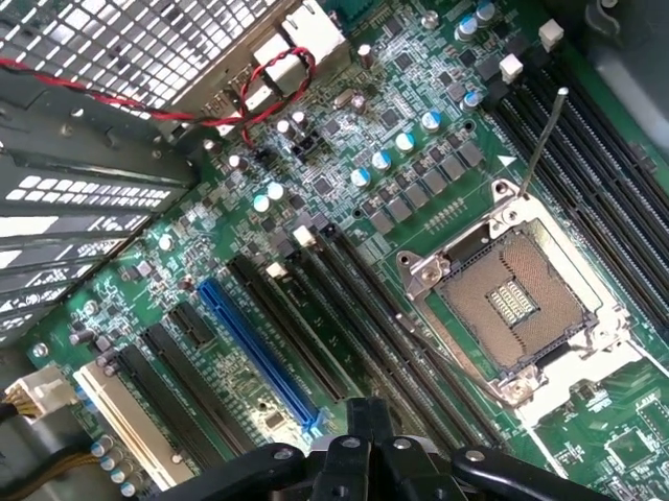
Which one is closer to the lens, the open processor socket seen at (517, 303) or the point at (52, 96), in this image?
The point at (52, 96).

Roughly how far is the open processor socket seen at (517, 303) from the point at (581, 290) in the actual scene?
Close to 3.0 cm.

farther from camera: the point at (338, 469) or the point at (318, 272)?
It would be the point at (318, 272).

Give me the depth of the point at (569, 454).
I'd say 20.3 cm.

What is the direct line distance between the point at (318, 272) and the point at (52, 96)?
Close to 12.6 cm.

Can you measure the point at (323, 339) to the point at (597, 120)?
Roughly 16.2 cm in a straight line.

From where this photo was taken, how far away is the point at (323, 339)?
Its depth is about 20.5 cm.

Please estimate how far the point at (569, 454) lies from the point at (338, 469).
They're about 17.5 cm apart.

